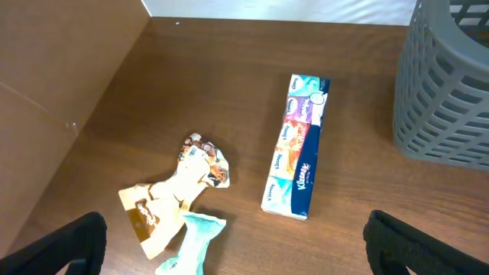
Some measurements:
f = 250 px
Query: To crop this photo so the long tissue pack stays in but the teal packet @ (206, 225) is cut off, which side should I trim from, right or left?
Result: left
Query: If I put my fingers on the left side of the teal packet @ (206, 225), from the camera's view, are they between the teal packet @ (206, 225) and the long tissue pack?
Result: no
